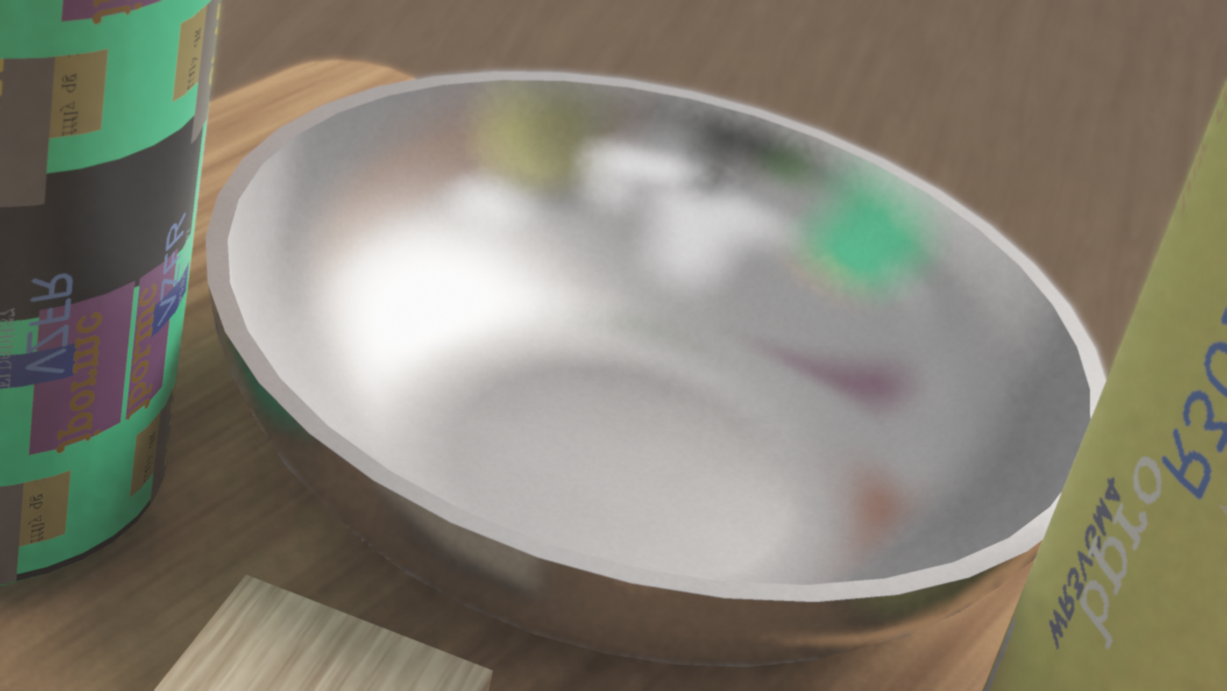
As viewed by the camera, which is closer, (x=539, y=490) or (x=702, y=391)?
(x=539, y=490)

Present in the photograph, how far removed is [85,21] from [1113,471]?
0.406 ft

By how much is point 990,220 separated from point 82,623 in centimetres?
177.5

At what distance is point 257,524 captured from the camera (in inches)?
12.38

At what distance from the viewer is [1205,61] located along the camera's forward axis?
7.902ft

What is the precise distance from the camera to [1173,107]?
2.295m

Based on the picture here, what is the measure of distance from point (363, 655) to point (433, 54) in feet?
5.957

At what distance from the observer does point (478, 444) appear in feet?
1.095

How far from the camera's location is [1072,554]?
0.258 metres

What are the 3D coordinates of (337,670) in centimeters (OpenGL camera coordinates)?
(-3.3, -3.9, -26.8)

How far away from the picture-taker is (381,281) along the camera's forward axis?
34.9cm

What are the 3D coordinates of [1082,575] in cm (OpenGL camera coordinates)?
(5.3, -2.6, -25.5)

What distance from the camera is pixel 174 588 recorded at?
0.985 ft

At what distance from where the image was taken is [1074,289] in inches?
76.33

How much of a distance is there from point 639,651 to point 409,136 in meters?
0.110

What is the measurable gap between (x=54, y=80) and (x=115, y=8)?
0.010m

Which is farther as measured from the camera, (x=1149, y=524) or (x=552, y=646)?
(x=552, y=646)

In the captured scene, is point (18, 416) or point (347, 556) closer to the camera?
point (18, 416)

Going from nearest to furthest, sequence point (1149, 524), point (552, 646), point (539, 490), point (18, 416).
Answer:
point (1149, 524) < point (18, 416) < point (552, 646) < point (539, 490)

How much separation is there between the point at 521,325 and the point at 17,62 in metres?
0.130

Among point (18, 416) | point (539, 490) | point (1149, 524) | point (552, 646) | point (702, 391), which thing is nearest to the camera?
point (1149, 524)

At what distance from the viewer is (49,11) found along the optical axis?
0.241 metres

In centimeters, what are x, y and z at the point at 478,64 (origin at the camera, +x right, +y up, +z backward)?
(-12.3, 25.8, -205.9)
